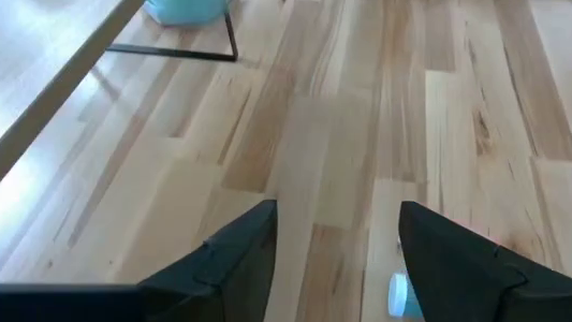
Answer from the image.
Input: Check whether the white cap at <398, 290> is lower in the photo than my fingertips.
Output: Yes.
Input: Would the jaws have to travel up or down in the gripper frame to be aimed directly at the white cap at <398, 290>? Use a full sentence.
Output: To aim directly at the white cap at <398, 290>, the end effector must shift, in its own frame, down.
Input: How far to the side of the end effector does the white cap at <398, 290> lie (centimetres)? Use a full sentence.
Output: Relative to the jaws, the side-to-side position of the white cap at <398, 290> is 4.4 centimetres to the right.
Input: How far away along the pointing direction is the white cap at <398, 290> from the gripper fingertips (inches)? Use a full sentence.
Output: In the gripper's forward direction, the gap from the tips to the white cap at <398, 290> measures 3.3 inches.
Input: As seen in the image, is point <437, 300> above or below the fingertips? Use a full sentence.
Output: In the image, point <437, 300> is below the fingertips.
